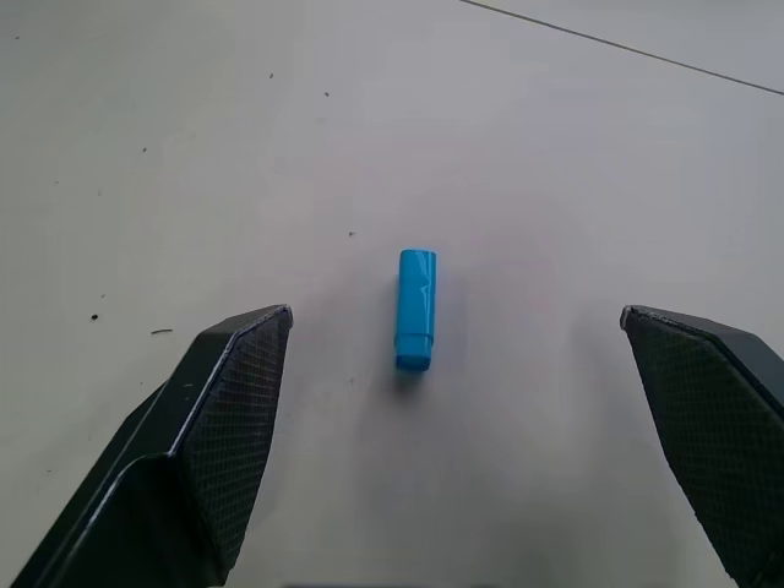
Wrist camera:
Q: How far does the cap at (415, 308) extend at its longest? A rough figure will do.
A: Around 3 cm.
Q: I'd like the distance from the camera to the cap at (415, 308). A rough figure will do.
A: Around 12 cm.
